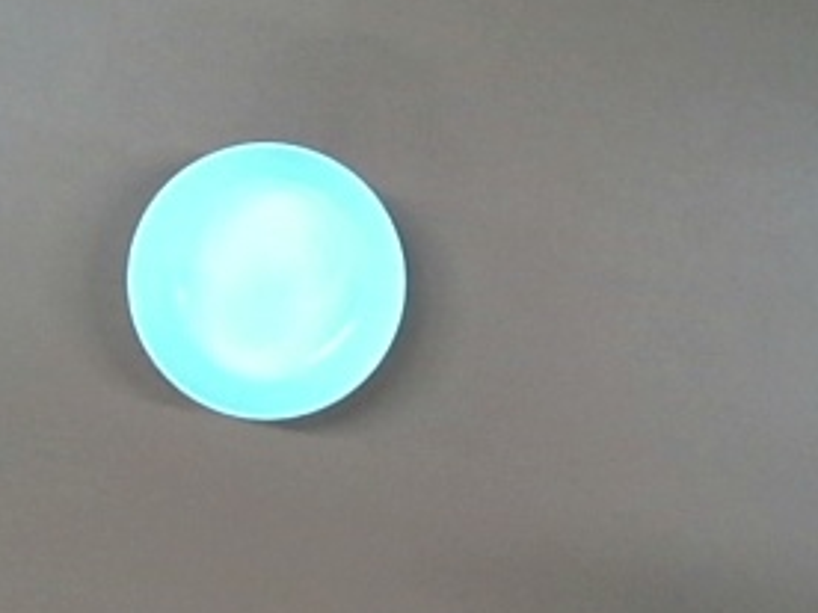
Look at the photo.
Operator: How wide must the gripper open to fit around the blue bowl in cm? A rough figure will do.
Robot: Approximately 12 cm.
